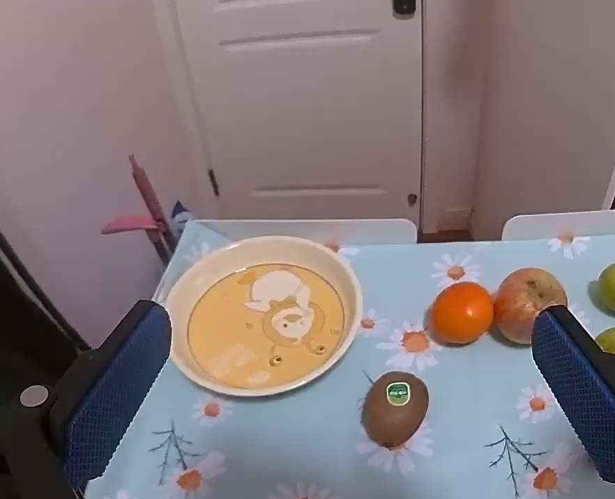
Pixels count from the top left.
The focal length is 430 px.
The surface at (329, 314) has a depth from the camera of 43 centimeters.
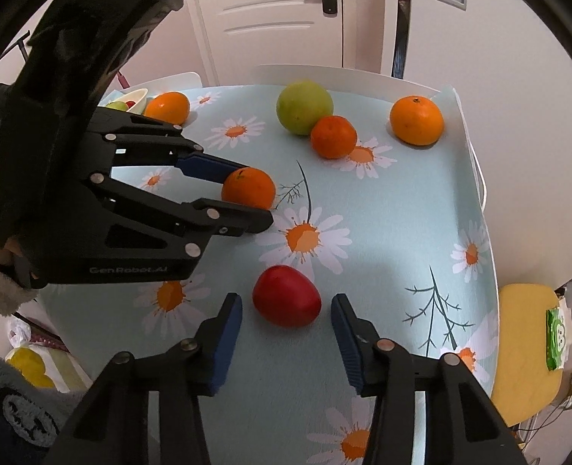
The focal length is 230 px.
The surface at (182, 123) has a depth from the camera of 25 centimeters.
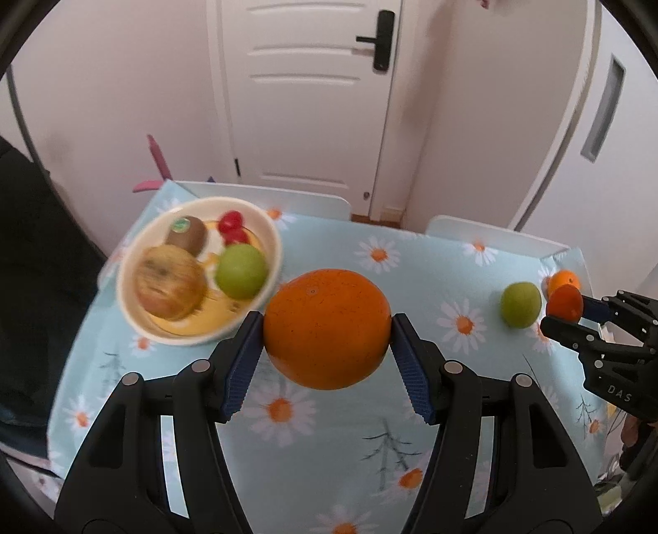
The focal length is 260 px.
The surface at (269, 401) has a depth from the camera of 20 centimeters.
